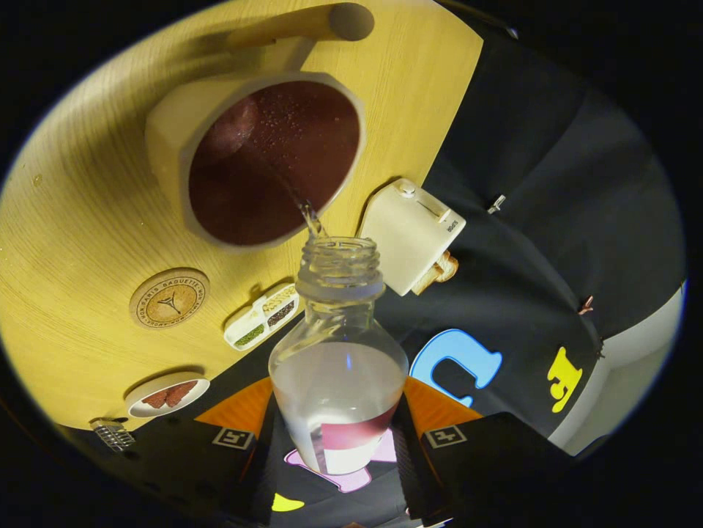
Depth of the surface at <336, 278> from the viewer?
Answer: About 0.081 metres from the camera.
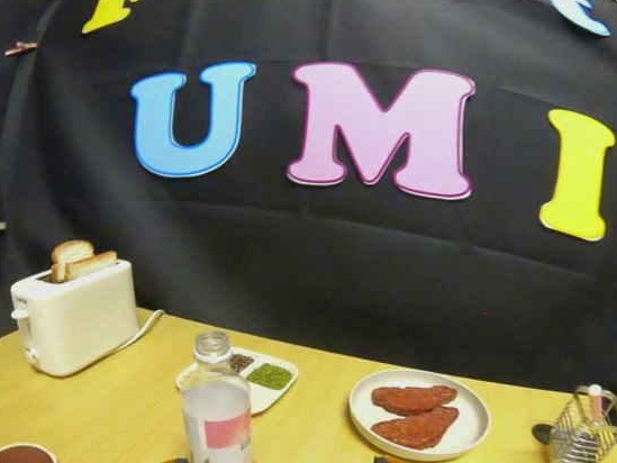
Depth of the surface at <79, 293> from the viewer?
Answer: About 0.474 metres from the camera.
